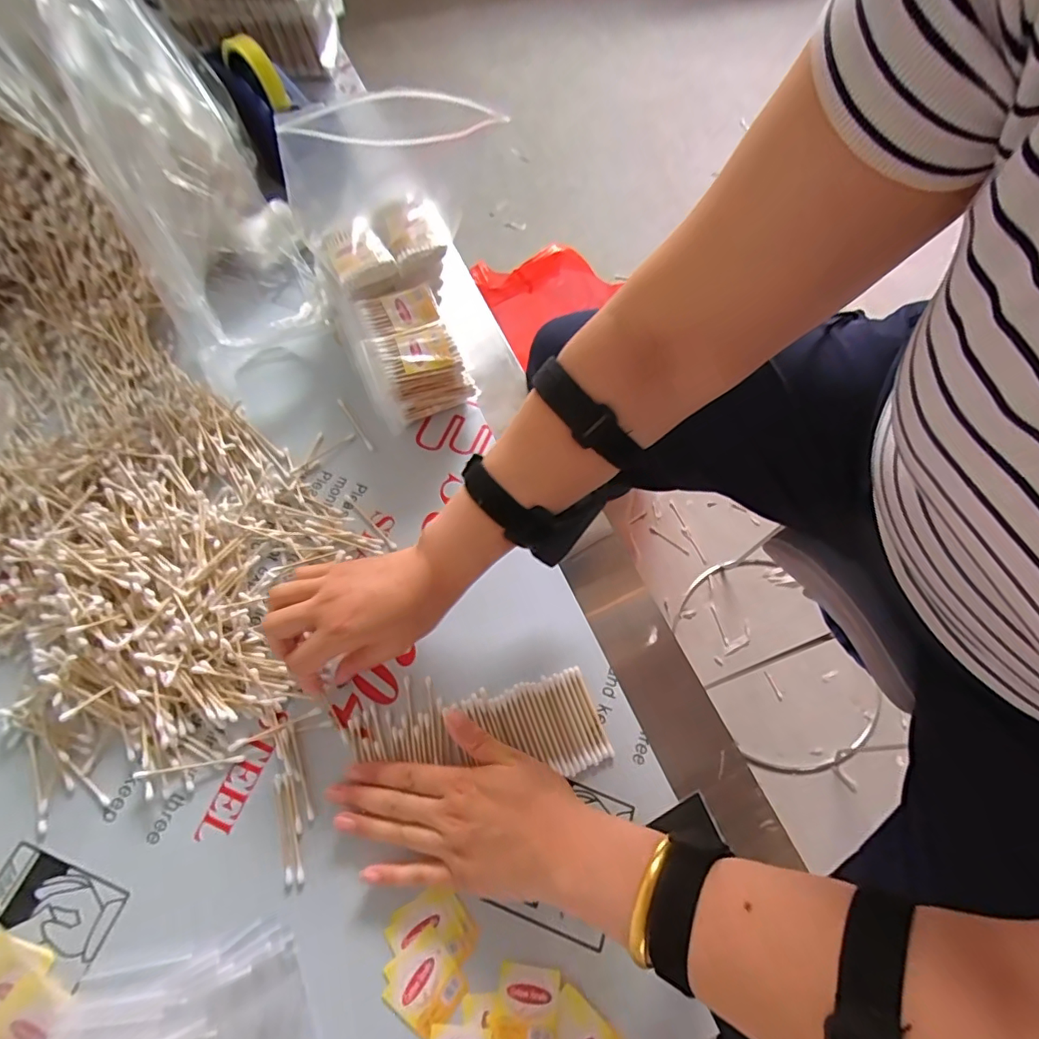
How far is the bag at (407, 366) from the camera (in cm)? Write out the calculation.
Edges: (382, 296), (432, 416)
Real size ≈ 12.8 cm
Size in pixels = √((432 − 382)² + (416 − 296)²) = 130 px
Focal length ≈ 520 px
Distance = focal length × real size ÷ size in pixels = 520 × 12.8 ÷ 130 = 51.2 cm
